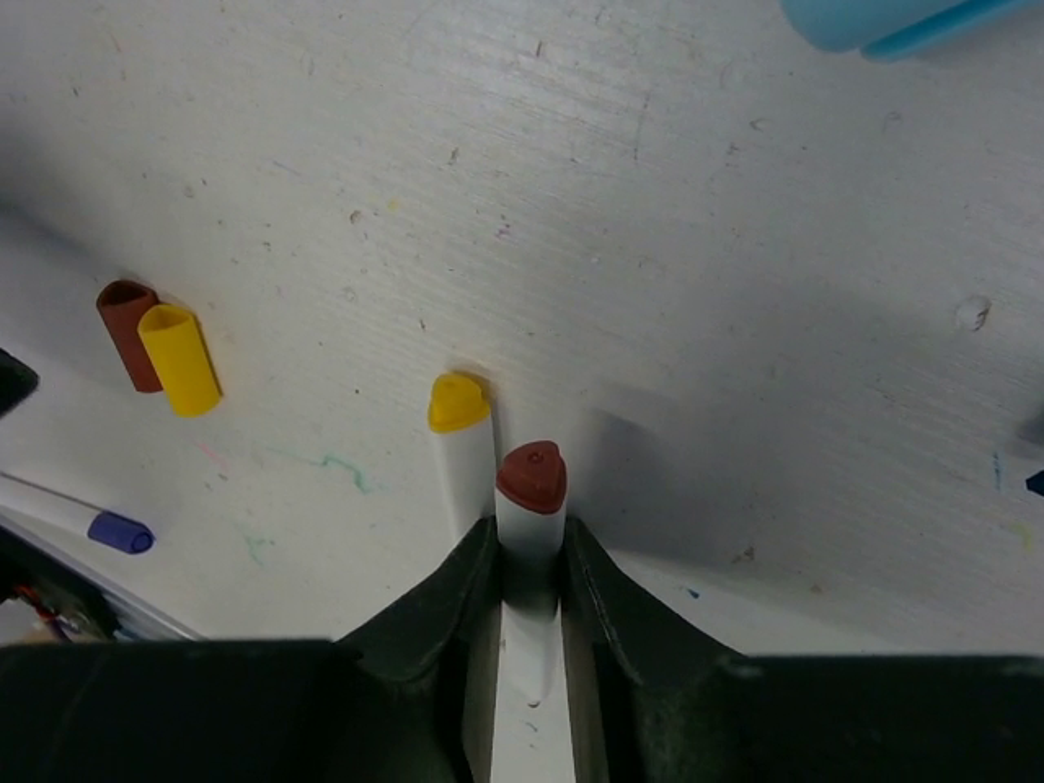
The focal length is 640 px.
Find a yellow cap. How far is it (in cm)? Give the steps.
Position in the image: (459, 406)
Edge pixels: (451, 374), (461, 427)
Span in the image = sqrt((461 - 451)^2 + (427 - 374)^2) = 54 px
Actual span ≈ 1.1 cm
Depth = focal length * actual span / span in the image = 640 * 1.1 / 54 = 13.0 cm
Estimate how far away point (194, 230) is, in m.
0.144
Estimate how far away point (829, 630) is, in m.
0.134
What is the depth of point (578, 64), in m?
0.088
